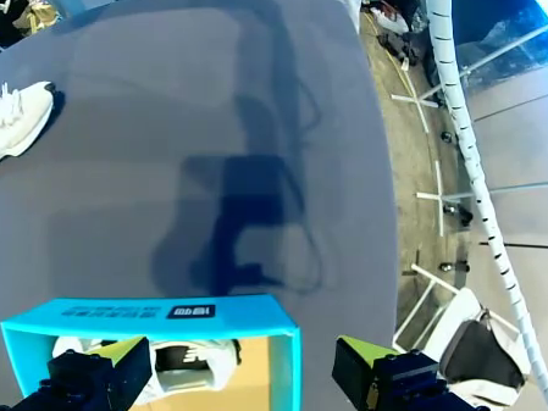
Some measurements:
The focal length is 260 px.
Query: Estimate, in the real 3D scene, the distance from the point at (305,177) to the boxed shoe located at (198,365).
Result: 315 mm
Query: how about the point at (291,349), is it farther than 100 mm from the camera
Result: yes
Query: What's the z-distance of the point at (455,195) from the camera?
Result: 1255 mm
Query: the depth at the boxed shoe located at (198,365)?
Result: 285 mm
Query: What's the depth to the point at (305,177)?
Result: 396 mm
